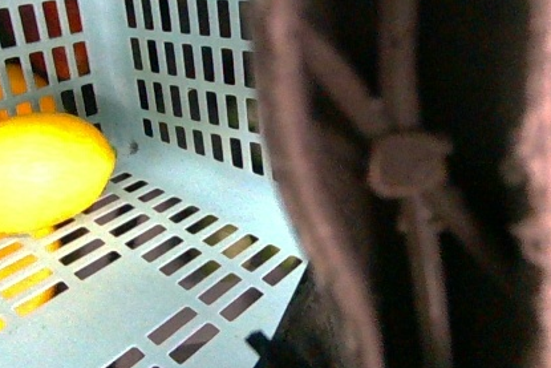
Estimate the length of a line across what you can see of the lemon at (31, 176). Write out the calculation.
Real span ≈ 6.1 cm
Edge pixels: (31, 113), (31, 231)
Apparent span = 231 - 113 = 118 px
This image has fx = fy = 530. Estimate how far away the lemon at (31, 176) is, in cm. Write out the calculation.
Depth = focal length × real span / apparent span = 530 × 6.1 / 118 = 27.4 cm
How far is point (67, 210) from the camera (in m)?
0.28
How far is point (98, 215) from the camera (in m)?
0.30
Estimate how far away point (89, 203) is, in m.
0.29
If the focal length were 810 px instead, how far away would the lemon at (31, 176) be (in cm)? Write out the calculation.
Depth = focal length × real span / apparent span = 810 × 6.1 / 118 = 41.9 cm
